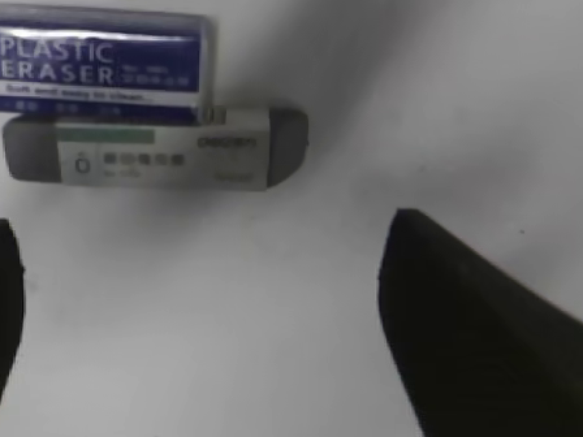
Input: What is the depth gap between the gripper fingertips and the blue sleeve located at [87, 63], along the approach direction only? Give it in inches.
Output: roughly 0.8 inches
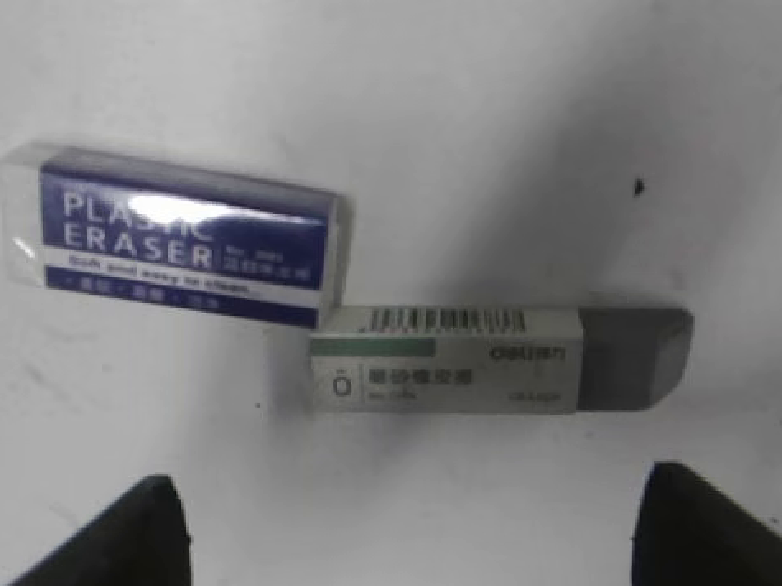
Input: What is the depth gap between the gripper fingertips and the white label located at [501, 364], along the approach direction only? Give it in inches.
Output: roughly 1.0 inches
